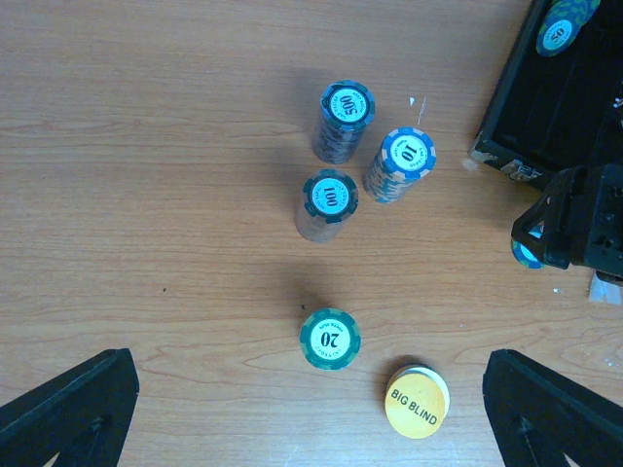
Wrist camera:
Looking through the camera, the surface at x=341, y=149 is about 30.7 cm away.
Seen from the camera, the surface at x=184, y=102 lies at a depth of 33.9 cm.
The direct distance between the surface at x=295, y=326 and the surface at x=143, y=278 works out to 13.0 cm.
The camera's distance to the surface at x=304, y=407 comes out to 30.2 cm.
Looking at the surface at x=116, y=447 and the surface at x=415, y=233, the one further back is the surface at x=415, y=233.
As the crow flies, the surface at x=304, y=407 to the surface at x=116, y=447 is 23.7 cm.
